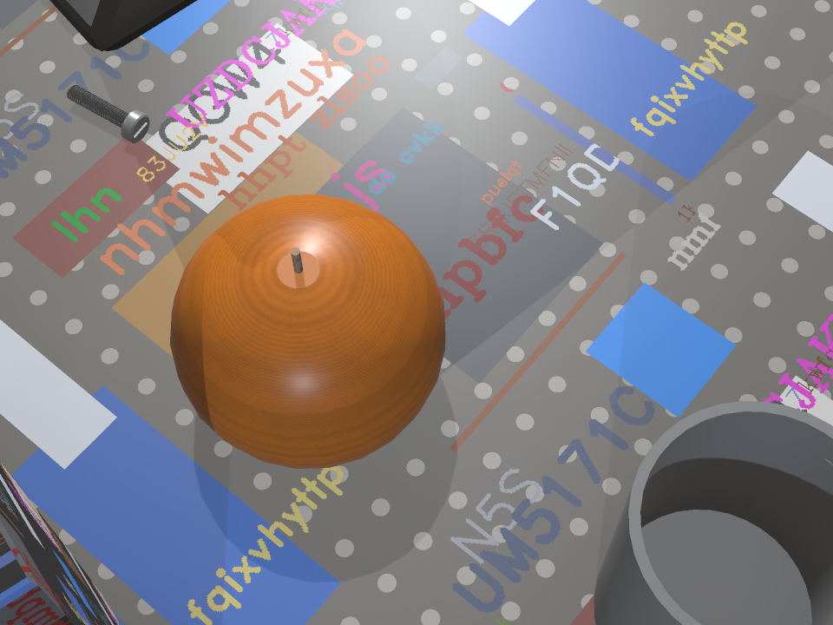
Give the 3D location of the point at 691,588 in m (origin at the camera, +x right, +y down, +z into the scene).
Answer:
(0.084, 0.084, 0.417)

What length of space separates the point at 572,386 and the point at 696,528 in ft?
0.20

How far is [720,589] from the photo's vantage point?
1.366 ft

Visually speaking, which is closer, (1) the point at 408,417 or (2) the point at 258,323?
(2) the point at 258,323

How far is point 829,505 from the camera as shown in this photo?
1.244 feet

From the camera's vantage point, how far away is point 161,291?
47.0 centimetres

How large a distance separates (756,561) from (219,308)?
0.593 ft

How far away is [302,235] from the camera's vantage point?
0.39 m

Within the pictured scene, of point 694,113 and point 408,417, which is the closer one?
point 408,417

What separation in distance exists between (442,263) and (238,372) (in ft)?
0.37

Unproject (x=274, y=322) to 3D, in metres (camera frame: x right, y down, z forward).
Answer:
(-0.039, 0.003, 0.380)

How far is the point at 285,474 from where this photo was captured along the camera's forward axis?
0.44 meters

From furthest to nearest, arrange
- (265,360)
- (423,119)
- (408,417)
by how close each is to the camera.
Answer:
(423,119) → (408,417) → (265,360)

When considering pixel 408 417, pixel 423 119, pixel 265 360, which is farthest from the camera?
pixel 423 119

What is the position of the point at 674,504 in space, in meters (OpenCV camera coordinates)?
(0.079, 0.059, 0.420)

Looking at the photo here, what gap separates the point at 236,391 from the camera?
1.265ft

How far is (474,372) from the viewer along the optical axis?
455 millimetres

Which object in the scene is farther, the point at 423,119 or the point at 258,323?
the point at 423,119

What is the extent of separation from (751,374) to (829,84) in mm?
125

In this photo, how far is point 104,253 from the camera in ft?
1.56

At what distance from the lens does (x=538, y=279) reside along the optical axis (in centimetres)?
47.1

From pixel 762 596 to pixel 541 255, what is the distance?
0.14 meters

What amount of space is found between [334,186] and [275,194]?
0.02 m
